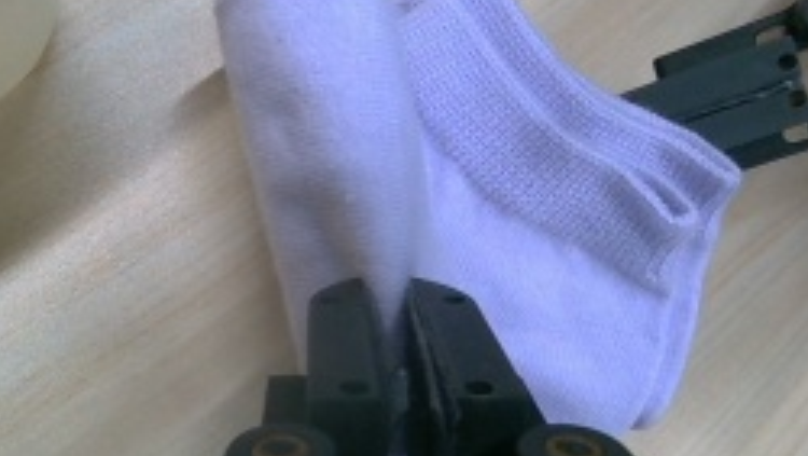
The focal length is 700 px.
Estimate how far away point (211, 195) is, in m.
0.137
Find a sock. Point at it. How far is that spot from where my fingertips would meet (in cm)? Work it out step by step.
Where the fingertips would meet: at (377, 341), depth ≈ 11.4 cm
Sock: at (308, 14), depth ≈ 8.7 cm
Ahead = object depth − fingertip depth = 8.7 − 11.4 = -2.7 cm
Right of the fingertips ≈ -1.1 cm
Down from the fingertips ≈ -4.2 cm
Total distance = √(ahead² + right² + down²) = √((-2.7)² + (-1.1)² + (-4.2)²) = 5.1 cm
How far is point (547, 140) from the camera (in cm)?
10.9
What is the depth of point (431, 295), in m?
0.092
